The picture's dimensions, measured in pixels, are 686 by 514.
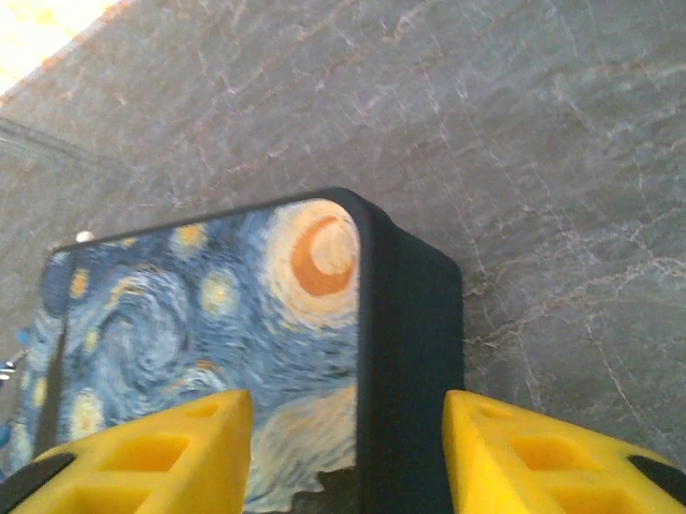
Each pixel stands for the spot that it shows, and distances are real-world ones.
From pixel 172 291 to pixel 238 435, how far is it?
64mm

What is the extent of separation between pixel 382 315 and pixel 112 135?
13.46 inches

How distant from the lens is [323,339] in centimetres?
9.7

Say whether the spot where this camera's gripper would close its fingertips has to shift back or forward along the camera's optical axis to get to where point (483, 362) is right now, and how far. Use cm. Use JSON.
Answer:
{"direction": "forward", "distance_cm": 5.6}

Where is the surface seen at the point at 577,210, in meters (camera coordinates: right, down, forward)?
(0.079, -0.015, 0.143)

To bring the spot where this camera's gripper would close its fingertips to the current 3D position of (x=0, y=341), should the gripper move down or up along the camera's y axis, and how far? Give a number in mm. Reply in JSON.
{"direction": "down", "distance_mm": 46}

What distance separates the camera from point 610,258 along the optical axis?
0.13 metres

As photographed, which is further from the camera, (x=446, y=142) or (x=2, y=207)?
(x=2, y=207)

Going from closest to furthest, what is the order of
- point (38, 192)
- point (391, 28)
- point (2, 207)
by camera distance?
point (391, 28)
point (38, 192)
point (2, 207)

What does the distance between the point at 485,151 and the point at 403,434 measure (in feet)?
0.38

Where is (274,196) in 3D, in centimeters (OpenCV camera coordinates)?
(-3.9, -3.1, 22.5)

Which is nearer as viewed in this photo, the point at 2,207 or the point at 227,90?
the point at 227,90

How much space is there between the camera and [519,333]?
0.14 metres

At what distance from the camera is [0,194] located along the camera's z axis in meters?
0.47

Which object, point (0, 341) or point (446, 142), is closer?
point (446, 142)

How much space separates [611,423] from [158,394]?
137mm

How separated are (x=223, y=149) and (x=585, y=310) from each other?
214 millimetres

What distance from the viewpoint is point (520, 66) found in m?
0.17

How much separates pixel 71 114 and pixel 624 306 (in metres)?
0.47

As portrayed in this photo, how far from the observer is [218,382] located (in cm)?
11.3

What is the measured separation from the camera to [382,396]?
92 millimetres

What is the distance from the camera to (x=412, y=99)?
190 mm

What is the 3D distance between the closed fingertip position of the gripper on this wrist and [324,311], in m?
0.02

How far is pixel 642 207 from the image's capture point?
0.13m

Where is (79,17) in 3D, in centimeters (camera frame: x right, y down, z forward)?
(-28.3, -24.9, 43.9)

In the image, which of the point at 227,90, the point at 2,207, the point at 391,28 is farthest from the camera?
the point at 2,207

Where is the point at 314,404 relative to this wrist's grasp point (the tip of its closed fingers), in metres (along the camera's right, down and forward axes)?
(-0.008, -0.001, 0.002)
